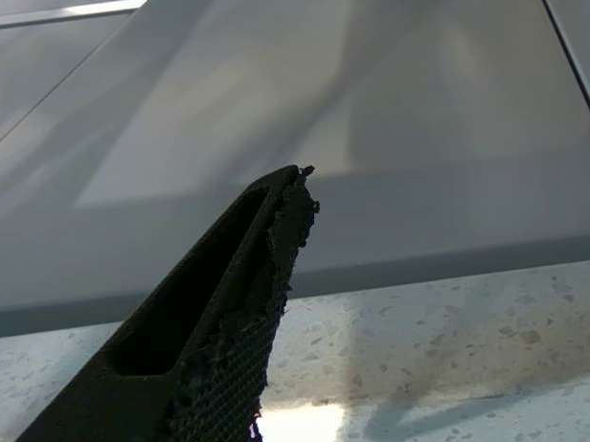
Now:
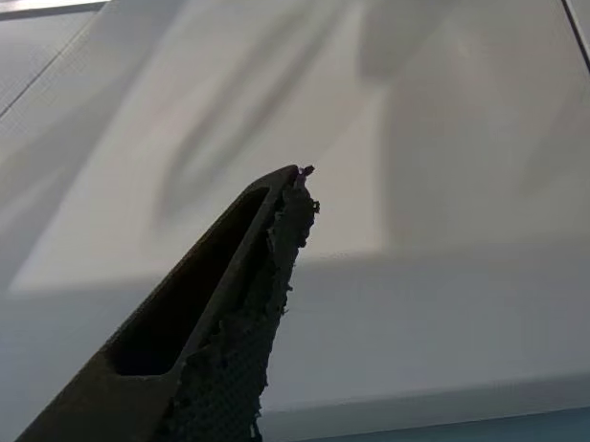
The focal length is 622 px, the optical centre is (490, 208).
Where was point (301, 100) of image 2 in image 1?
[311, 72]
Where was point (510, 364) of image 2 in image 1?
[487, 236]
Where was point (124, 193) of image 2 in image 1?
[163, 140]
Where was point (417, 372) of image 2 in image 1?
[410, 245]
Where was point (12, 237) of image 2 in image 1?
[70, 173]
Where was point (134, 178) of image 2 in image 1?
[170, 130]
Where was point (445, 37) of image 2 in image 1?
[435, 23]
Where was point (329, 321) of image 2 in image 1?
[339, 216]
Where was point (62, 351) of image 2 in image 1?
[119, 244]
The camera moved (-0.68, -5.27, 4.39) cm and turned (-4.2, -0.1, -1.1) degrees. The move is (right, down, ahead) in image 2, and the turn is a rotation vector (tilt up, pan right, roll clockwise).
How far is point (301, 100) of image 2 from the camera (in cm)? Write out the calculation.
In image 1: (311, 72)
Lens distortion: small
Corrected for the turn = (311, 72) rotated by (4.2, 0.1, 1.1) degrees = (312, 20)
Parallax in y = 20 - 100 = -80 px
Pixels from centre = 20 - 208 = -188 px
Depth = (focal length * move down - pixels from centre * move ahead) / parallax = (622 * (-5.27) - (-188) * 4.39) / (-80) = (-3277.94 - (-825.32)) / (-80) = -2452.62 / (-80) = 30.7 cm
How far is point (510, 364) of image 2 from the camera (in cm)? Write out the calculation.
In image 1: (487, 236)
Lens distortion: small
Corrected for the turn = (487, 236) rotated by (4.2, 0.1, 1.1) degrees = (488, 190)
Parallax in y = 190 - 364 = -174 px
Pixels from centre = 190 - 208 = -18 px
Depth = (focal length * move down - pixels from centre * move ahead) / parallax = (622 * (-5.27) - (-18) * 4.39) / (-174) = (-3277.94 - (-79.02)) / (-174) = -3198.92 / (-174) = 18.4 cm
